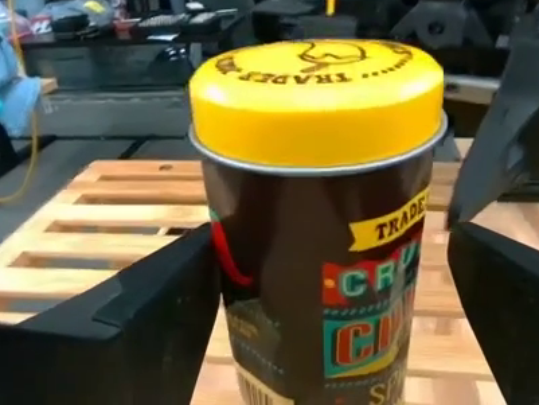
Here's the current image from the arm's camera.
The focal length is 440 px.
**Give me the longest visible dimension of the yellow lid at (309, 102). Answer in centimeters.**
Maybe 4.4 centimeters.

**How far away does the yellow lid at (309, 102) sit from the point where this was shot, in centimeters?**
Approximately 6.6 centimeters.

